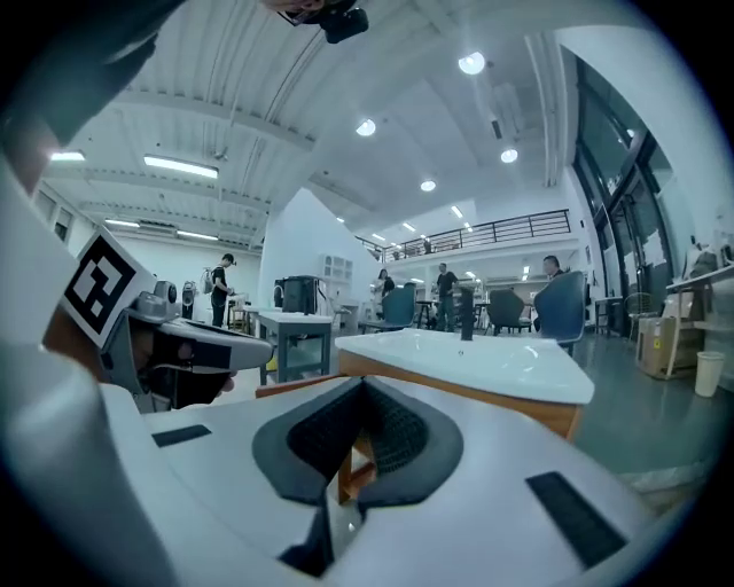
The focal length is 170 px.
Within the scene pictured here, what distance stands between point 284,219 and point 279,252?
771mm

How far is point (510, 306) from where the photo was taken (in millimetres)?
1541

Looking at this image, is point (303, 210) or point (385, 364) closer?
point (385, 364)

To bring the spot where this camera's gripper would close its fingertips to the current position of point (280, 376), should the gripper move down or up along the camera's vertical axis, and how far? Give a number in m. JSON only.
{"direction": "down", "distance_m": 0.508}

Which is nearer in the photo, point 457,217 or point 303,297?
point 303,297

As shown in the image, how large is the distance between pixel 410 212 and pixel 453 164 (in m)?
2.73

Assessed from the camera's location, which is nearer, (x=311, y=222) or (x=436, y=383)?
(x=436, y=383)

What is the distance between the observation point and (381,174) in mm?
5544

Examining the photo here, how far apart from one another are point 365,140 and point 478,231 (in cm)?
460.7

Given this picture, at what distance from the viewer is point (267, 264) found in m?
2.91

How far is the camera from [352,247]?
5.10 m

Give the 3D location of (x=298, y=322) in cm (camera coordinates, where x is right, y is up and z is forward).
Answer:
(-43.9, -22.1, 108.8)

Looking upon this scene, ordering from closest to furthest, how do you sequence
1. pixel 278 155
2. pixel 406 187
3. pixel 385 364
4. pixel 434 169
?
pixel 385 364
pixel 278 155
pixel 434 169
pixel 406 187

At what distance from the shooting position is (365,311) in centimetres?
506.1

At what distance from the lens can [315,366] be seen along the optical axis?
1141 mm

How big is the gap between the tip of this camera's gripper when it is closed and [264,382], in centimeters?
185.8

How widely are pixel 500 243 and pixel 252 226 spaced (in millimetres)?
7253

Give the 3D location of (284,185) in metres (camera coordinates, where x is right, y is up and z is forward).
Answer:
(-1.332, 1.725, 2.472)

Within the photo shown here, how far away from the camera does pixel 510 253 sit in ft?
14.04

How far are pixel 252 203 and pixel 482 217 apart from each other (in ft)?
21.94

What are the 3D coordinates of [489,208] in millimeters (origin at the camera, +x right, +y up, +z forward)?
(4195, 2756, 4843)

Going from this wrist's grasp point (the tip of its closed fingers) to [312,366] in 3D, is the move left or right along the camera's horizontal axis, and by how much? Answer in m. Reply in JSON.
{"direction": "left", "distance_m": 0.362}

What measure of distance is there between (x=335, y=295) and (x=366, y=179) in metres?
4.55

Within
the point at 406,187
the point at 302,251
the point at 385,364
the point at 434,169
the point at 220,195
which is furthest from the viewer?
the point at 406,187

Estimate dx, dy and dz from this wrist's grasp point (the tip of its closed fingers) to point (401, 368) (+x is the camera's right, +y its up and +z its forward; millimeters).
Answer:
(89, -126, 260)

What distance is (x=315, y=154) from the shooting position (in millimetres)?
1780

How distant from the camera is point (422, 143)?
4.03m
